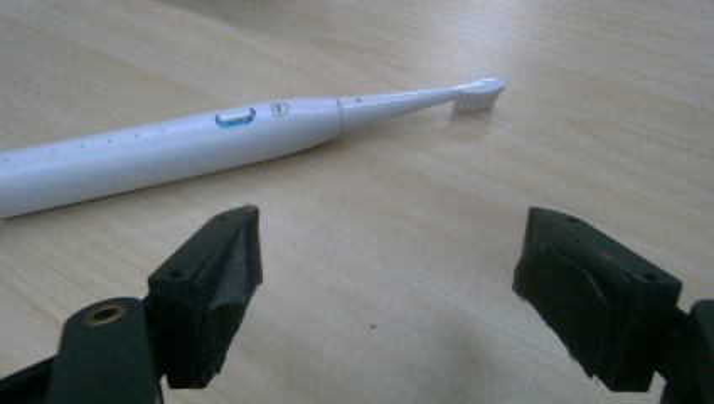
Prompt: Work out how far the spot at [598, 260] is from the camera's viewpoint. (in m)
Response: Around 0.071 meters.

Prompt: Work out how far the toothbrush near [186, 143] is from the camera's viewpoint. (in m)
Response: Around 0.150 meters.

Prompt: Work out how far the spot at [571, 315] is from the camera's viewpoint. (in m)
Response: Around 0.078 meters.

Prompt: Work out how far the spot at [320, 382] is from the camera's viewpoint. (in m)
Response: Around 0.120 meters.

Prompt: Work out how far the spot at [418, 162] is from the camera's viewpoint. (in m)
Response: Around 0.166 meters.

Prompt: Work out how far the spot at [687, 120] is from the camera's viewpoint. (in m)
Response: Around 0.177 meters.

